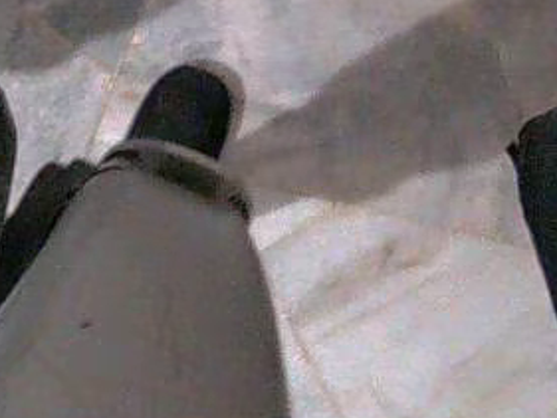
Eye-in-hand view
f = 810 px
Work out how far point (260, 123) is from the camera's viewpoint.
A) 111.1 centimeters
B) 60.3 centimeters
B

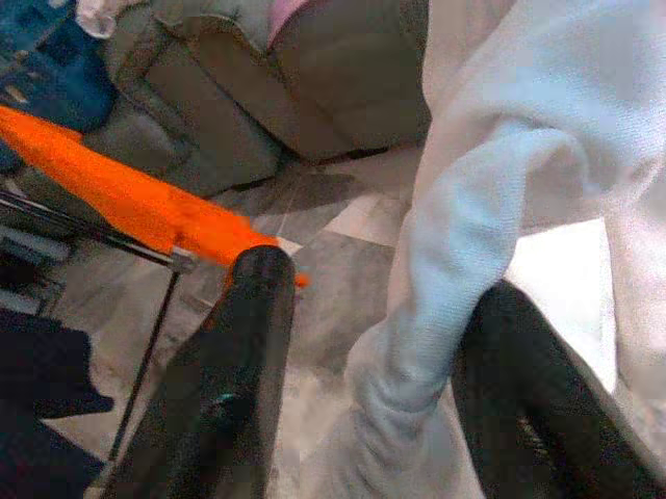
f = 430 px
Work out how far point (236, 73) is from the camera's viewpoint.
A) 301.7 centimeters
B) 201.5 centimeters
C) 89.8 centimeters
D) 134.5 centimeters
C

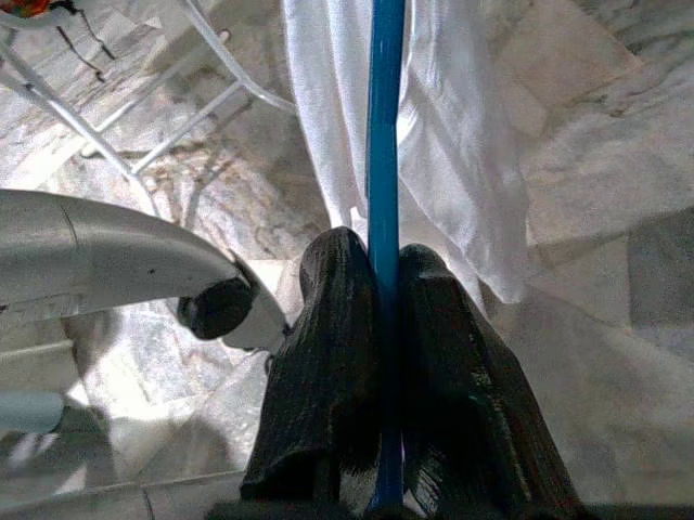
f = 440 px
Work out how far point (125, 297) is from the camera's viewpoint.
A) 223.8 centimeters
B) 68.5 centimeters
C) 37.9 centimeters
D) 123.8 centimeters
C

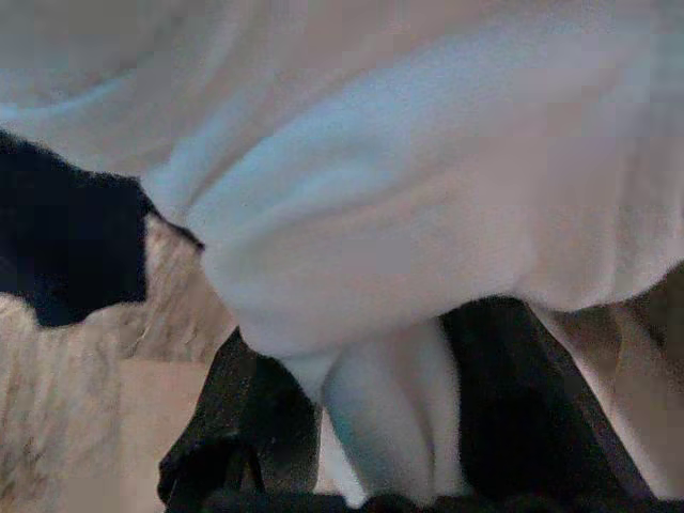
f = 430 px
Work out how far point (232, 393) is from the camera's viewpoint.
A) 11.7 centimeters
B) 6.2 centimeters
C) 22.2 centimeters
B

